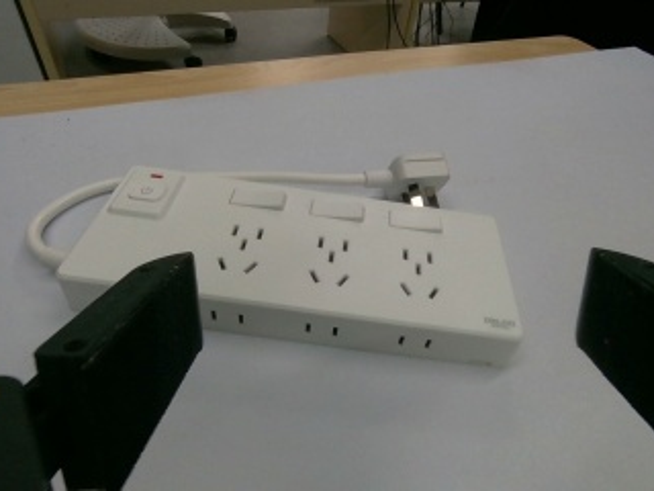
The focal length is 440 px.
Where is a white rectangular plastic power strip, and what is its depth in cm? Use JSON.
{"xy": [336, 271], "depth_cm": 21.5}
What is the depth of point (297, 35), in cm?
216.1
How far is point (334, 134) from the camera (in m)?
0.348
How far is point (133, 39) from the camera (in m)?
1.625
